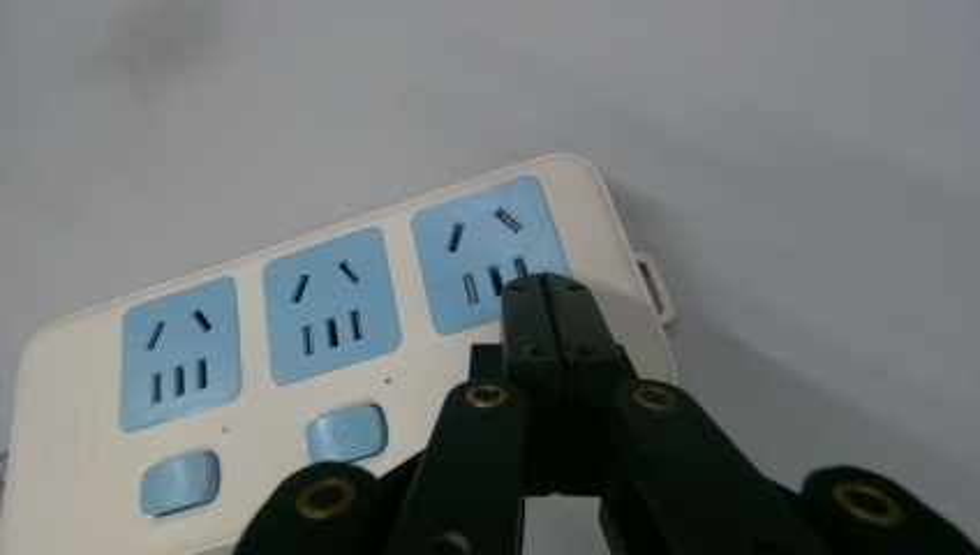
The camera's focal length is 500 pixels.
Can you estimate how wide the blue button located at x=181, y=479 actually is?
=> It's about 12 millimetres across.
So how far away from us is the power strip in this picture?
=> Close to 120 millimetres.
